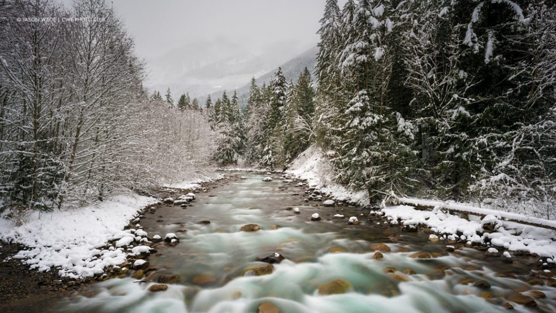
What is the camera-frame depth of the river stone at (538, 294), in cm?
540.8
